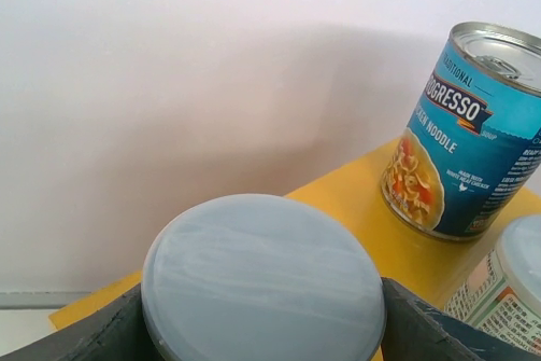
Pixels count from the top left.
(1) Would it be a mistake to describe the small pale-lidded can at (261, 292) as being to the left of the Progresso can at (504, 92) in this photo? Answer in JSON.
Solution: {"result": "no"}
(2) Would the Progresso can at (504, 92) be left of centre in a horizontally flipped copy of this image? Answer in JSON.
Solution: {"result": "yes"}
(3) If someone said the small pale-lidded can at (261, 292) is farther from the camera than the Progresso can at (504, 92), would they be right or wrong? Answer in JSON.
Solution: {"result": "wrong"}
